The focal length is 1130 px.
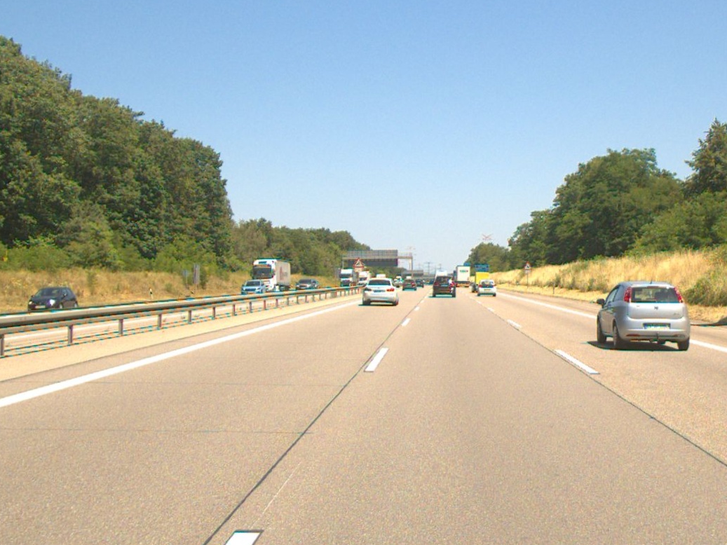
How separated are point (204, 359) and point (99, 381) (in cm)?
426

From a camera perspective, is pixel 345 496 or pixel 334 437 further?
pixel 334 437

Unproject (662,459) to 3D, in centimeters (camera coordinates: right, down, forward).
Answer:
(256, 153, 954)

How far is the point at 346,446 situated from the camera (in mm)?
10339

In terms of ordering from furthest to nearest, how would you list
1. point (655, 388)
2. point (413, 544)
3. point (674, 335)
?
point (674, 335)
point (655, 388)
point (413, 544)

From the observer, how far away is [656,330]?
22997 millimetres

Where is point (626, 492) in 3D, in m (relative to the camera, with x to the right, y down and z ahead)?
(1.89, 1.52, 8.05)

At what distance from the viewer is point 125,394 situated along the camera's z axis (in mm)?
14837

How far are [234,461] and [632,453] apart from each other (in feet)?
11.3

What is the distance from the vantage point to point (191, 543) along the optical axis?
662cm

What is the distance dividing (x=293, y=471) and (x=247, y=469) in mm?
380

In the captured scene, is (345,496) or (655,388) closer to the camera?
(345,496)

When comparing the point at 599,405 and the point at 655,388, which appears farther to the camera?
the point at 655,388

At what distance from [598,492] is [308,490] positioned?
2.10 meters

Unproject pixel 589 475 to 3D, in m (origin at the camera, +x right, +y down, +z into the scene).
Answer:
(1.77, 1.52, 8.79)

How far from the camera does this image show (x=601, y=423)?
11939 mm

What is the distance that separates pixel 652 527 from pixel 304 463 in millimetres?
3281

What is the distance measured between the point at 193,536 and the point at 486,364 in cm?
1352

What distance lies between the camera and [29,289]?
270 ft

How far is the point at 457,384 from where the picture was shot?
1641 cm

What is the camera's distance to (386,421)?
1224cm

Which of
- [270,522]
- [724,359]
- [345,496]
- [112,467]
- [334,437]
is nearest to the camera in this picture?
[270,522]

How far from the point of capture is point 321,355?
869 inches
